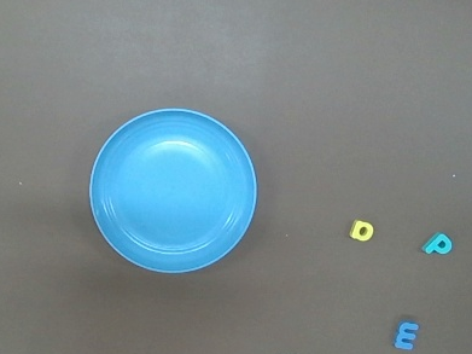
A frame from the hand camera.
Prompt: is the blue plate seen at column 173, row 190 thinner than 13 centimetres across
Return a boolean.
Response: False

